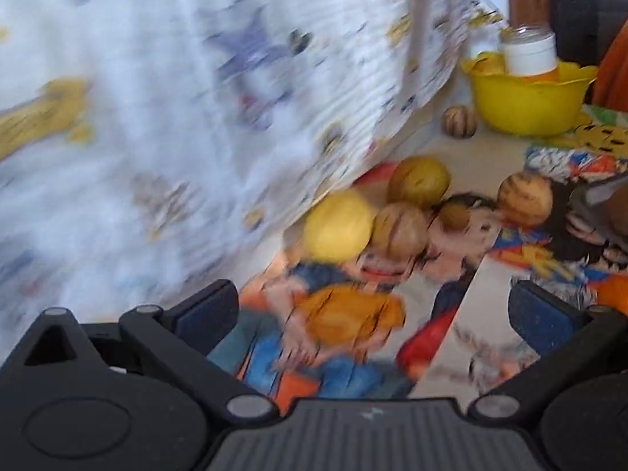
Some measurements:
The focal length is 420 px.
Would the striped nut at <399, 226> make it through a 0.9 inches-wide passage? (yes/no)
no

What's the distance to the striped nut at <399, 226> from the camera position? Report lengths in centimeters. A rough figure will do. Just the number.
34

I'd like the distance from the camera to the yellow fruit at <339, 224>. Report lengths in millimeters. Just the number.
331

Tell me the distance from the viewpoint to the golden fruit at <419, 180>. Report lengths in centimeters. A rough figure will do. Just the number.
40

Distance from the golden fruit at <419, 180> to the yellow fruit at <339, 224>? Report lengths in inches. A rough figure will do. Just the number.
4

